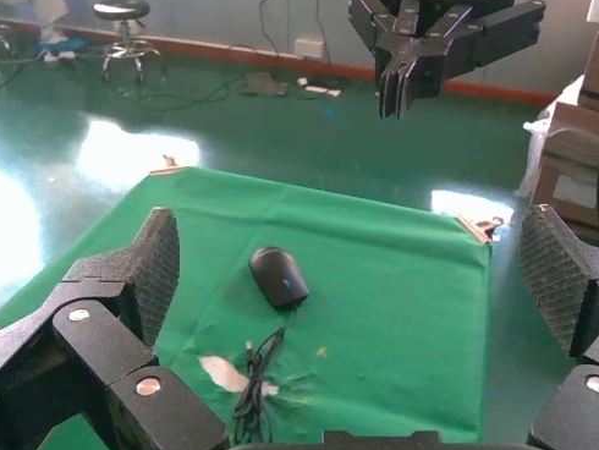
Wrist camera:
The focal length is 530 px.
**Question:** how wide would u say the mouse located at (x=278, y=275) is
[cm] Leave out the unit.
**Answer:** 5.7

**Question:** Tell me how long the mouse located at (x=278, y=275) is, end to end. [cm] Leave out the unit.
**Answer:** 9.1

